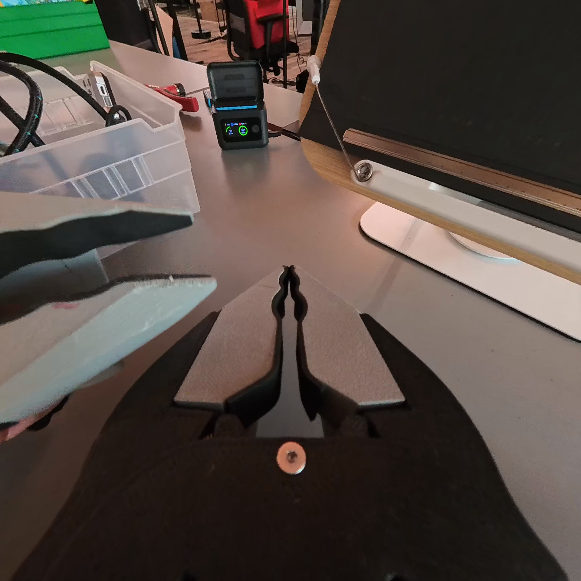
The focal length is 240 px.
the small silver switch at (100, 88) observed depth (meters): 0.274
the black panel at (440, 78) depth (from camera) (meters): 0.132
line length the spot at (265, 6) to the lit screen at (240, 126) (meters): 2.323
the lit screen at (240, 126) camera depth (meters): 0.347
